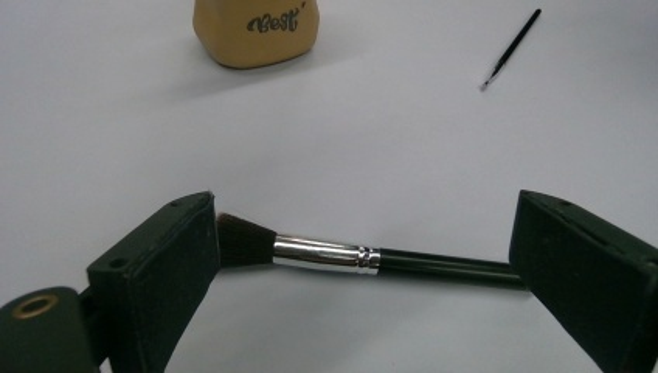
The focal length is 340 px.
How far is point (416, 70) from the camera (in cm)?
24.7
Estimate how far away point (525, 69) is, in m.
0.259
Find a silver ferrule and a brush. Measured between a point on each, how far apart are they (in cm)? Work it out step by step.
Silver ferrule: pixel (304, 252), depth ≈ 14.7 cm
Brush: pixel (252, 244), depth ≈ 14.6 cm
Offset across the image ≈ 2.3 cm
Depth offset = 14.7 − 14.6 = 0.1 cm
Distance = √(offset across the image² + depth offset²) = √(2.3² + 0.1²) = 2.3 cm
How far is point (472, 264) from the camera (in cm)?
15.0
